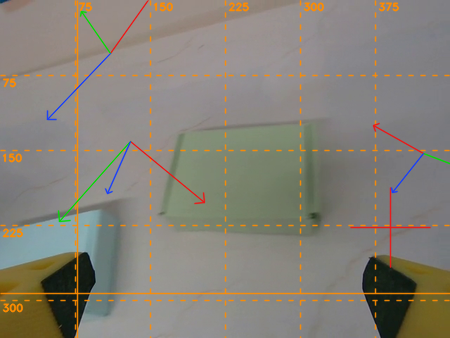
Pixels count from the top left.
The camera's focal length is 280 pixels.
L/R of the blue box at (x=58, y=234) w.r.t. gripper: left
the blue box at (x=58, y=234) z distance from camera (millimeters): 299
